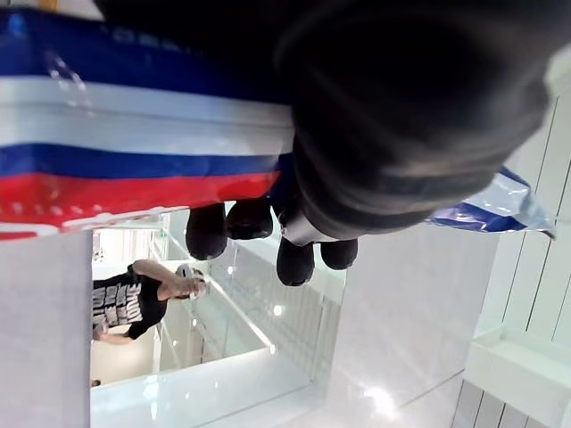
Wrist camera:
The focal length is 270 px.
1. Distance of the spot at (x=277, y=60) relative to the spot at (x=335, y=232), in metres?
~0.052 metres.
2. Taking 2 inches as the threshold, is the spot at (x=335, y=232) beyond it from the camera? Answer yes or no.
Yes.
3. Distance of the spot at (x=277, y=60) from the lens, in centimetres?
~6.2 centimetres.
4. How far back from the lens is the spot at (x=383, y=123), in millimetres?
~55 millimetres.
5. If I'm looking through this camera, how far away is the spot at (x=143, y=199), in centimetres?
~7.2 centimetres.
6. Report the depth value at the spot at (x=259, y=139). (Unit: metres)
~0.076 metres.
